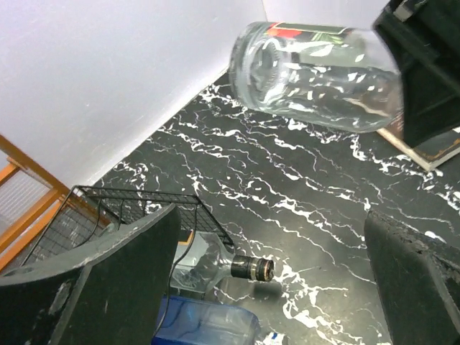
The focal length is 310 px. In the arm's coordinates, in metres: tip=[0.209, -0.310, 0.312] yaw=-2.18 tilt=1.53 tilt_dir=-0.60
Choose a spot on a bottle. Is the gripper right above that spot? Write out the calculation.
Bottle: pixel (209, 264)
Where the gripper would land: (325, 336)
Offset right in the picture ≈ -0.141 m
Offset up in the picture ≈ 0.081 m
Picture right, in the arm's axes = (cos(yaw), sin(yaw)) = (cos(-2.18), sin(-2.18)) = (-0.572, -0.820)
Picture up, in the arm's axes = (-sin(yaw), cos(yaw)) = (0.820, -0.572)
Move = offset right * picture right + offset up * picture up = -0.141 * (-0.572, -0.820) + 0.081 * (0.820, -0.572) = (0.147, 0.069) m
Target = tip + move = (0.209, -0.310) + (0.147, 0.069) = (0.356, -0.241) m
Distance to move = sqrt(0.147^2 + 0.069^2) = 0.162 m
Lined up (within 0.02 m)? 0.162 >= 0.02, so no
